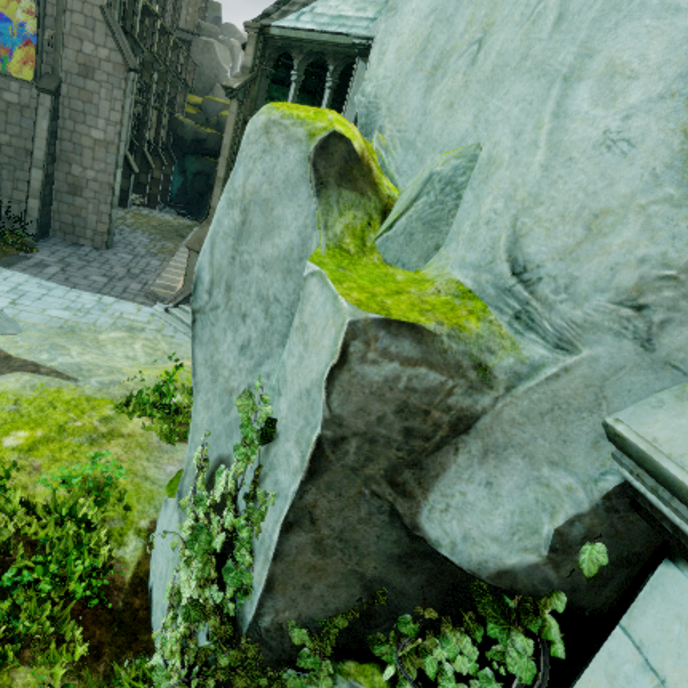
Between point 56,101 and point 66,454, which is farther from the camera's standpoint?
point 56,101

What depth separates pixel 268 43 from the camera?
16323 millimetres

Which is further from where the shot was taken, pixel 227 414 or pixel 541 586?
pixel 227 414

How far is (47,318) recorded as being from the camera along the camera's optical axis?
562 inches

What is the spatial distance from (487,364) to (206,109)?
60182 millimetres

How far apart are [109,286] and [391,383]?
717 inches

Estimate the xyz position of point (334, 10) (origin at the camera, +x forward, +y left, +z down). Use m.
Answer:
(15.36, 0.36, -9.53)

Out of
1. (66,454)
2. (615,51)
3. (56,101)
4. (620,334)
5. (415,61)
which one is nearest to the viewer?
(620,334)

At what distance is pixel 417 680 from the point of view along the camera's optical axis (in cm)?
353

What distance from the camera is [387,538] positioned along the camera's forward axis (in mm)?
3206

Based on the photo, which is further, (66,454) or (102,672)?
(66,454)

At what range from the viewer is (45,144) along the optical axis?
20.1 metres

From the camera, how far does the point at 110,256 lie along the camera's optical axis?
72.6 feet

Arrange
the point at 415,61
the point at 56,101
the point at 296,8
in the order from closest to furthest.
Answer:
the point at 415,61, the point at 296,8, the point at 56,101

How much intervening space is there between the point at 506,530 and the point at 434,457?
1.70 feet

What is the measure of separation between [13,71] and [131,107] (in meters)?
11.8

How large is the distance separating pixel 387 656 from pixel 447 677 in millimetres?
452

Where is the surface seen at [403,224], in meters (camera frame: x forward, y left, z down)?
(3.44, -0.37, -0.77)

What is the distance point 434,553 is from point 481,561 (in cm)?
56

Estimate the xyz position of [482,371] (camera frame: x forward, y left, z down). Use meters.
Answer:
(2.70, -0.70, 0.15)

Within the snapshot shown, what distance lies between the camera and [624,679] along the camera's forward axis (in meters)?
2.42

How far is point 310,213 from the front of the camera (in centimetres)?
356

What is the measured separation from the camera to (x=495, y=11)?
355 centimetres
